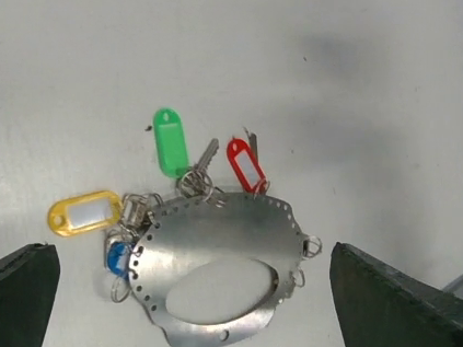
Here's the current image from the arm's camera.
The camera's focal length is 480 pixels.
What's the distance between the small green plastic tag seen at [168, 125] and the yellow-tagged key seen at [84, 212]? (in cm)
~8.8 centimetres
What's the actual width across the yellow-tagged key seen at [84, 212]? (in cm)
~2.2 centimetres
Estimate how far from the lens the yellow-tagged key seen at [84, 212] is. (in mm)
~294 millimetres
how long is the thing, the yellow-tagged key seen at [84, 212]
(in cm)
~5.0 centimetres
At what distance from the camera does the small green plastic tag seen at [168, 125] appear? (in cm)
~33.5 centimetres
